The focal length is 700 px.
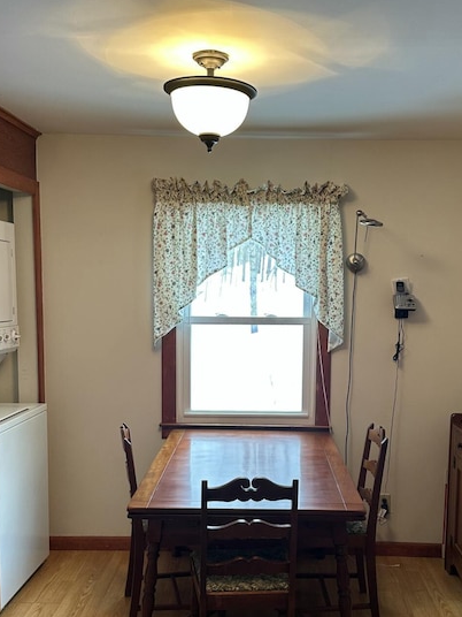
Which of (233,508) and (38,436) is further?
(38,436)

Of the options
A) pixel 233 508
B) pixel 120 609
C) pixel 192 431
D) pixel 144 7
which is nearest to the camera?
pixel 144 7

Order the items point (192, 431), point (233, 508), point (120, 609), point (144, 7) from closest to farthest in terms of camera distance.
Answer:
point (144, 7) < point (233, 508) < point (120, 609) < point (192, 431)

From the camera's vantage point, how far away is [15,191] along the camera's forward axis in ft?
13.5

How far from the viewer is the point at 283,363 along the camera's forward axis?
4.26 meters

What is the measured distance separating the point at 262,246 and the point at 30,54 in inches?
69.2

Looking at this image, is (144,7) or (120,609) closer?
(144,7)

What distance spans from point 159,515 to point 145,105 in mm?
1943

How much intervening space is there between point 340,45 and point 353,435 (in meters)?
2.37

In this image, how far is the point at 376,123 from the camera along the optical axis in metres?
3.76

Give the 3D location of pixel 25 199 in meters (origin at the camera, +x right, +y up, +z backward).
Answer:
(-1.18, 0.62, -4.19)

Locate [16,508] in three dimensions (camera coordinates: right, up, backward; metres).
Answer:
(-1.10, -1.03, -3.58)

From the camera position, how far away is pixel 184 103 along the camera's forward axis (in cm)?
260

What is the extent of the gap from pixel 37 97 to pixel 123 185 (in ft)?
3.00

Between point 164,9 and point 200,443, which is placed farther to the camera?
point 200,443

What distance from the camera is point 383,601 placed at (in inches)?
139

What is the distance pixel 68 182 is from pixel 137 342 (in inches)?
39.7

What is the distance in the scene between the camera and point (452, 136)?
401 cm

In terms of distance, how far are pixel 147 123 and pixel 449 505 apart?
2723mm

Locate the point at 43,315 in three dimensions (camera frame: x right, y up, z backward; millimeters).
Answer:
(-1113, -51, -4237)

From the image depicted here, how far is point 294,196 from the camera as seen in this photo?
4132 mm

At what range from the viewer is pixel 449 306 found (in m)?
4.12

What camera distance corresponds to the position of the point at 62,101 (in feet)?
11.4
